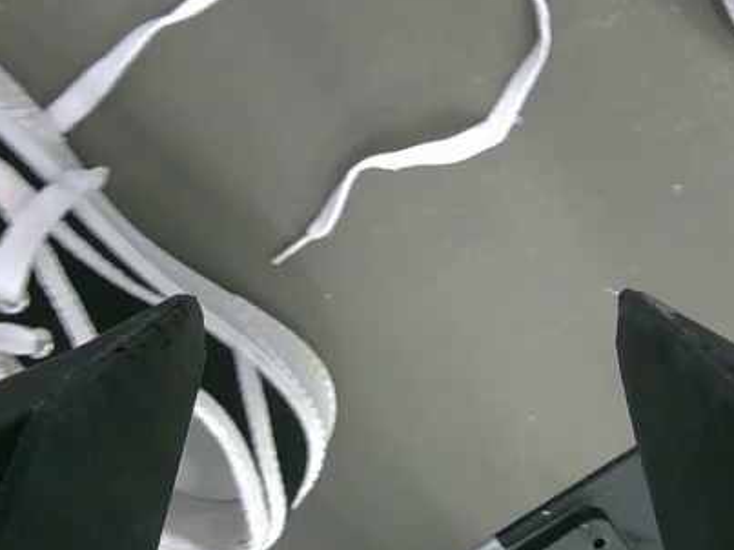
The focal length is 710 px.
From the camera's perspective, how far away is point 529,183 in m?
0.282

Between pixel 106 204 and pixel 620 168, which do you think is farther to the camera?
pixel 620 168

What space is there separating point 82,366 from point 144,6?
181 mm

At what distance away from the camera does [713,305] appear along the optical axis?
0.312 m

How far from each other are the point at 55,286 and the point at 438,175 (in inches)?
5.61

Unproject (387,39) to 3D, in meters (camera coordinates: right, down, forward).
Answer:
(0.007, -0.087, 0.256)

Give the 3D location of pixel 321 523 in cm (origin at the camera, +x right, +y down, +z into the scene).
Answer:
(-2.0, 11.3, 33.5)

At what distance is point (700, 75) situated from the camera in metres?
0.271

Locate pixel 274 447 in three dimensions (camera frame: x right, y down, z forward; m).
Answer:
(-0.030, 0.055, 0.235)

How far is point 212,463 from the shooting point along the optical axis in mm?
223

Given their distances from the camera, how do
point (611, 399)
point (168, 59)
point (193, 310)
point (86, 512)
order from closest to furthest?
point (86, 512) → point (193, 310) → point (168, 59) → point (611, 399)

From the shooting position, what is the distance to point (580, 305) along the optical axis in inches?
12.02

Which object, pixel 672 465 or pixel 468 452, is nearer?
pixel 672 465

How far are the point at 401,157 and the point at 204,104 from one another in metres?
0.076

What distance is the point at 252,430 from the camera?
230mm

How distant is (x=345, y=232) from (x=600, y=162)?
107 mm

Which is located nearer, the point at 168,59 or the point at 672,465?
the point at 672,465

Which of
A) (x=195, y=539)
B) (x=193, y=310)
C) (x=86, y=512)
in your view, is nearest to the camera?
(x=86, y=512)

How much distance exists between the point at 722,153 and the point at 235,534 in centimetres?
23.5

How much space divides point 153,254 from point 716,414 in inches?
8.07

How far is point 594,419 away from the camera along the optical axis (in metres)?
0.329

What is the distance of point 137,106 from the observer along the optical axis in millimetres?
258

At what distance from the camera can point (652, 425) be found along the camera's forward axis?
4.99 inches
